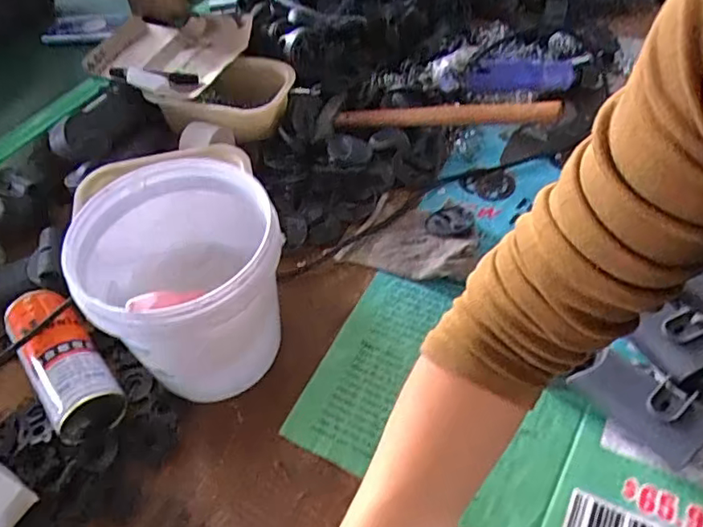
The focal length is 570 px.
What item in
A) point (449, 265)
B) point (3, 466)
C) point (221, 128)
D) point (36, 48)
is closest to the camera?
point (3, 466)

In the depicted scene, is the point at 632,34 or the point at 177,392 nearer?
the point at 177,392

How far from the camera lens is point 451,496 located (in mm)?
342

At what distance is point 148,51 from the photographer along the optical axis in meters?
0.82

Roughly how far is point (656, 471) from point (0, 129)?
1.00 m

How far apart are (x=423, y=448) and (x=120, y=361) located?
1.242ft

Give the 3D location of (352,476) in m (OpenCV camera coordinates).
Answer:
(0.000, 0.188, 0.503)

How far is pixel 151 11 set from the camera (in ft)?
3.25

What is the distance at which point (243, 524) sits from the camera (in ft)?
1.58

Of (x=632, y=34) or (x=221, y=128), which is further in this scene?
(x=632, y=34)

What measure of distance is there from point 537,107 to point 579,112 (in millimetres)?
173

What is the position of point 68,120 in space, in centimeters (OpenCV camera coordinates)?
(-36.5, -18.4, 71.1)

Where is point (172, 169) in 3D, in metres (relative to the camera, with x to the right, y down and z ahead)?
(-0.169, -0.088, 0.525)

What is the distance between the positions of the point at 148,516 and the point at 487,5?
1.01 meters

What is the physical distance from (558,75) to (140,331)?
0.72 metres

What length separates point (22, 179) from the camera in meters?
0.69

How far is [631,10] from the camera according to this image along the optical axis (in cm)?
96.9

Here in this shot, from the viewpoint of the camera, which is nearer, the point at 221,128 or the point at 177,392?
the point at 177,392

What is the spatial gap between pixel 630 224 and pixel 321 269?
42.3cm

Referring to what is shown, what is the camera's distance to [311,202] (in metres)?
0.71

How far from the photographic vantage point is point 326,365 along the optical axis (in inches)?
22.94

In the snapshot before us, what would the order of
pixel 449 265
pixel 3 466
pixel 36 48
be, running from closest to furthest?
pixel 3 466
pixel 449 265
pixel 36 48

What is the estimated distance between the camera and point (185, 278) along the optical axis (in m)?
0.60
